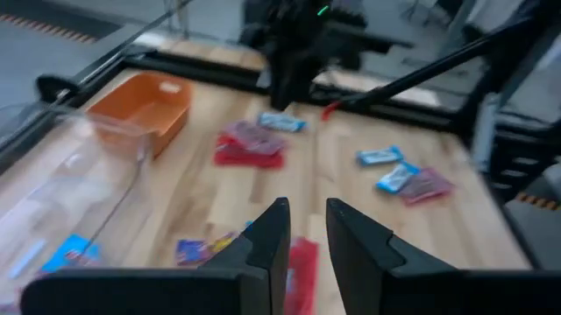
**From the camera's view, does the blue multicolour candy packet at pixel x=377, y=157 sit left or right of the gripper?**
Right.

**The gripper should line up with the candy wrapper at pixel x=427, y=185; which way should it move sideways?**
Right.

